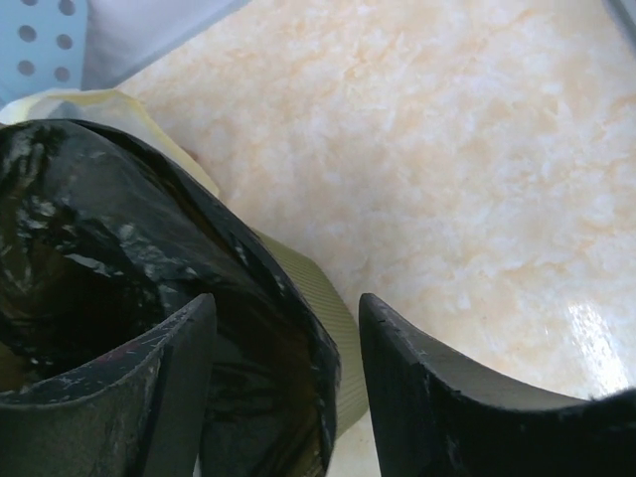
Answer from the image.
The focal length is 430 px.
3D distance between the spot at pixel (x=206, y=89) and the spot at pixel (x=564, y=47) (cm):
42
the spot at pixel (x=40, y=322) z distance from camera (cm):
28
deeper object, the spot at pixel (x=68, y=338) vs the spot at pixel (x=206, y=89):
spot at pixel (x=206, y=89)
